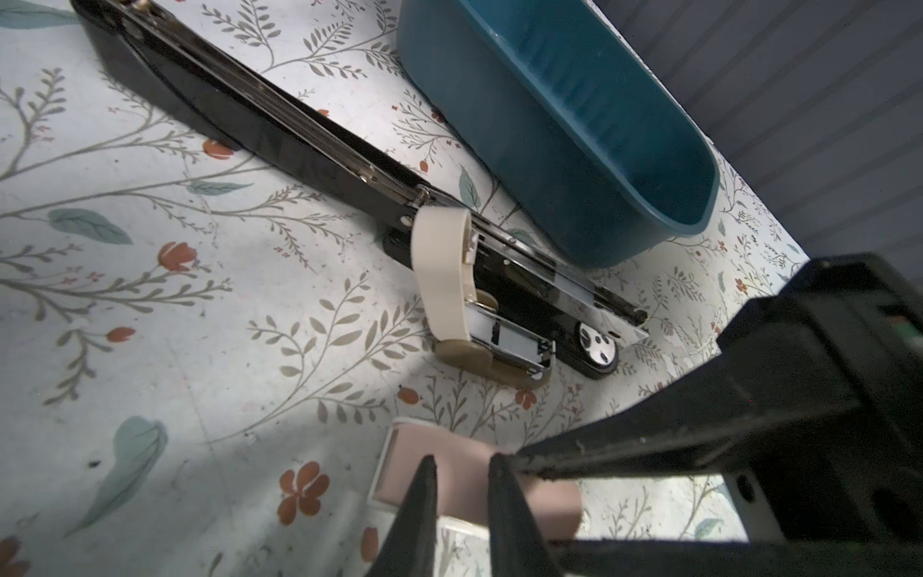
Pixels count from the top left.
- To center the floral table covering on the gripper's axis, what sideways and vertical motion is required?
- Left: 8.6 cm, up: 1.4 cm.
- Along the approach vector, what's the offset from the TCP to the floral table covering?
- 3.2 cm.
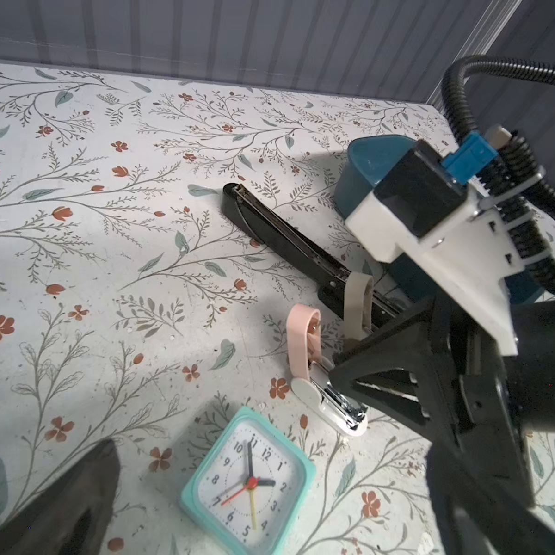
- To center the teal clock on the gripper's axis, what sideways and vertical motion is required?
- Left: 1.2 cm, down: 9.5 cm.
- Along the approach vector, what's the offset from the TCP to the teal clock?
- 5.0 cm.
